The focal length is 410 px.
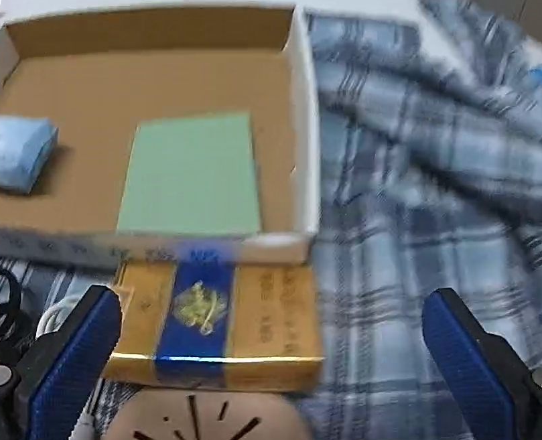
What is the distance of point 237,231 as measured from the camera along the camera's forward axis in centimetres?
19.0

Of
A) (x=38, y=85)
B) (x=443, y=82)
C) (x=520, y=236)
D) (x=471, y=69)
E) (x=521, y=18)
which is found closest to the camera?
(x=520, y=236)

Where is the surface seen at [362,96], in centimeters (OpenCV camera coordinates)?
(5.8, -7.6, 24.6)

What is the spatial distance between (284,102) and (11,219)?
0.18 meters

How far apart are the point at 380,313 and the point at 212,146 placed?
12.8 centimetres

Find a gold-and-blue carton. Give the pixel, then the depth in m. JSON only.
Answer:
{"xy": [212, 321], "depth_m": 0.151}

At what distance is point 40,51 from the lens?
27.8cm

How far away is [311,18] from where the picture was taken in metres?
0.33

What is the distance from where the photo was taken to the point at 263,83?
267 mm

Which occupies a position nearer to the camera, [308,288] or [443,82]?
[308,288]

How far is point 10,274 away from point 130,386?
7.9 centimetres

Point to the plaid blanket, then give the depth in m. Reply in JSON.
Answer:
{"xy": [437, 200], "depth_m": 0.222}

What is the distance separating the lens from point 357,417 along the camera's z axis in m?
0.16

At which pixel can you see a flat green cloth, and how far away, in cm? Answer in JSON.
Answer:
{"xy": [188, 173], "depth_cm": 21.6}

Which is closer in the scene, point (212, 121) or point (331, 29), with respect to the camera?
point (212, 121)

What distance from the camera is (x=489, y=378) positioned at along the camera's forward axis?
0.07m

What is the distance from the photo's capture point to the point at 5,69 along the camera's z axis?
26.7cm

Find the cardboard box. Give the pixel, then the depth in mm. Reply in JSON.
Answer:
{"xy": [148, 106], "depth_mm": 253}

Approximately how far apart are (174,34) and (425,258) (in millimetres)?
229

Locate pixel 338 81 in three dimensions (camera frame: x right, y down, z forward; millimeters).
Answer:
(46, -93, 263)

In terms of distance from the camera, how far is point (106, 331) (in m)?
0.10
